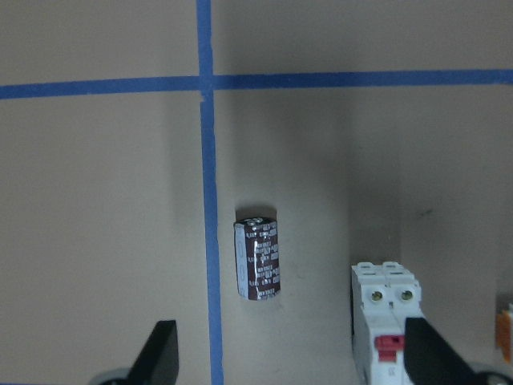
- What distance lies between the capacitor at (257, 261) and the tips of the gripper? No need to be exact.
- 0.08 m.
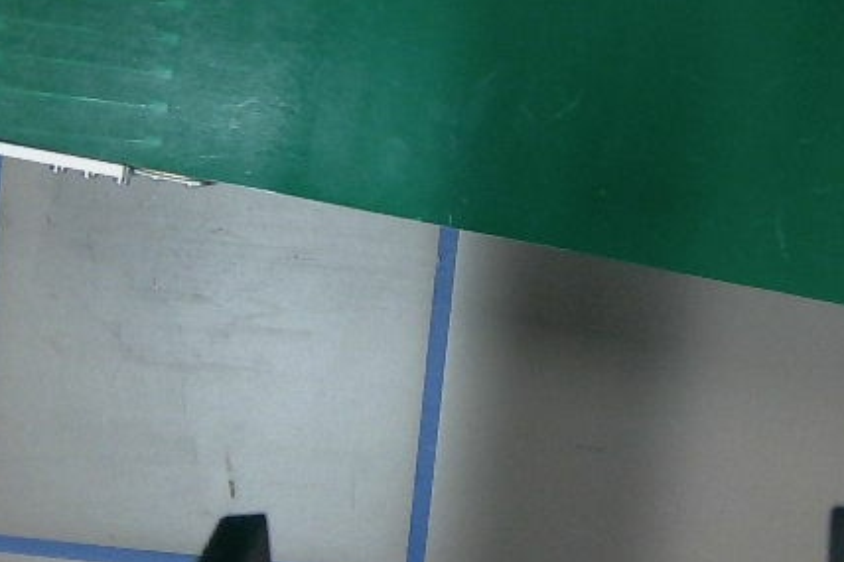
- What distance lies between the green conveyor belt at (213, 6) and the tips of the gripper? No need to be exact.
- 0.30 m.
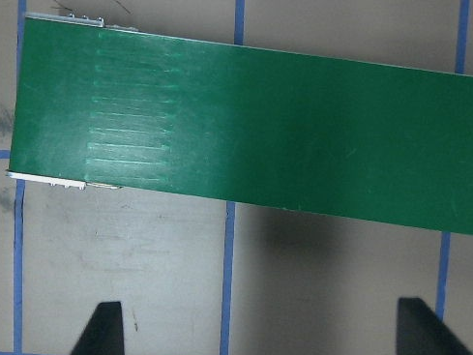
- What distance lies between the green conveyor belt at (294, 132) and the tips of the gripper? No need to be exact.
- 0.28 m.
